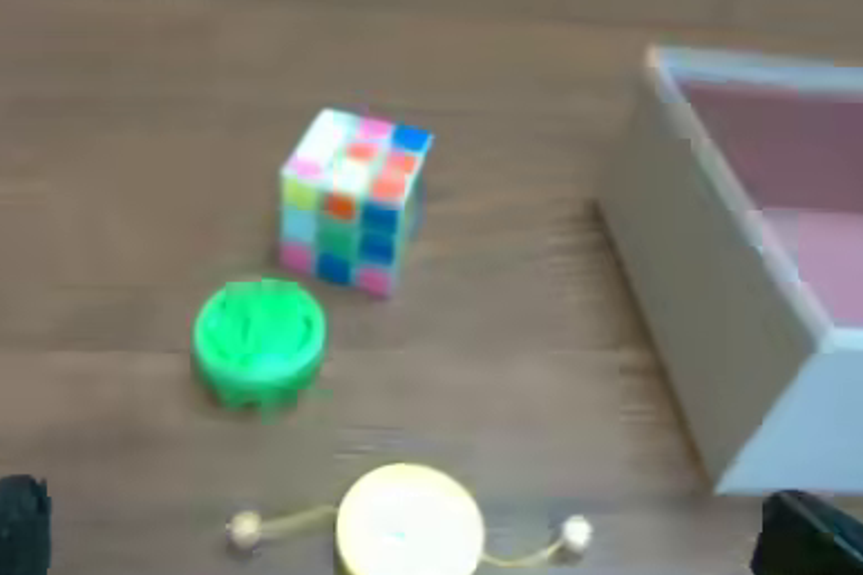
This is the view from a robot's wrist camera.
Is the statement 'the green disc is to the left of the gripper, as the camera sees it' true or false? true
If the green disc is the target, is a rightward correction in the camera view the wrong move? yes
